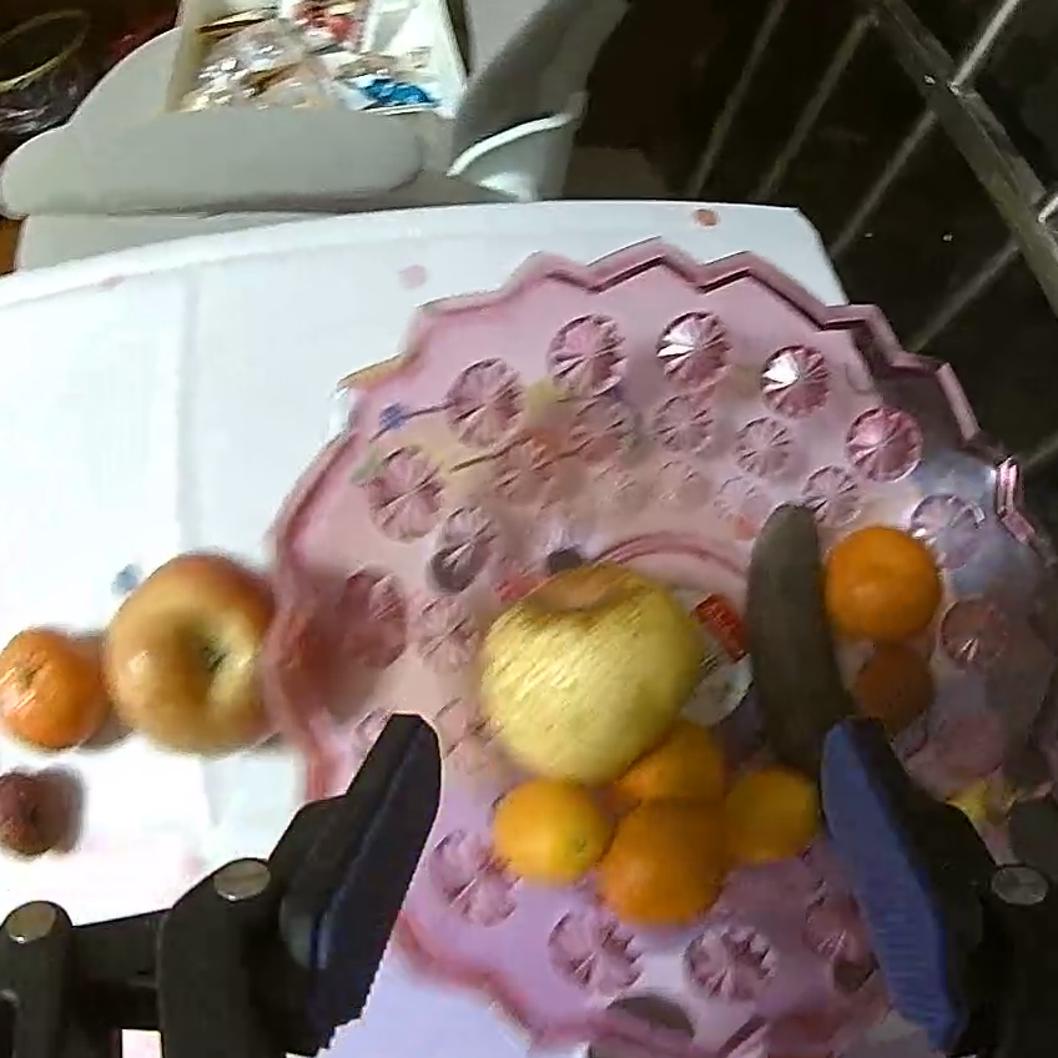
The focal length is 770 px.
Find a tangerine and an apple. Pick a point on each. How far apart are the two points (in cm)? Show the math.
Tangerine: pixel (878, 584), depth ≈ 26.6 cm
Apple: pixel (186, 640), depth ≈ 19.9 cm
Offset across the image ≈ 22.1 cm
Depth offset = 26.6 - 19.9 = 6.7 cm
Distance = sqrt(offset across the image^2 + depth offset^2) = sqrt(22.1^2 + 6.7^2) = 23.1 cm
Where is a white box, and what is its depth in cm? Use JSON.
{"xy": [408, 10], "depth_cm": 63.6}
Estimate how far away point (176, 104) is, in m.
0.469
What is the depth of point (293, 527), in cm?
20.3
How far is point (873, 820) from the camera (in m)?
0.092
